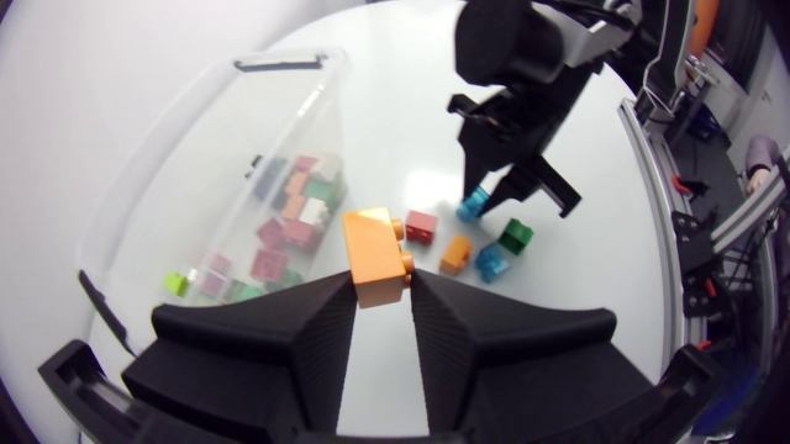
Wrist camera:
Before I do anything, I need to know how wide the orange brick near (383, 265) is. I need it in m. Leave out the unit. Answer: 0.018
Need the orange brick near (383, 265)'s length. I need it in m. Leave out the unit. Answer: 0.037
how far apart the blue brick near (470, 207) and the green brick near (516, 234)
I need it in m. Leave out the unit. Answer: 0.060
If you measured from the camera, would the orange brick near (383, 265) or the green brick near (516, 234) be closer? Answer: orange brick
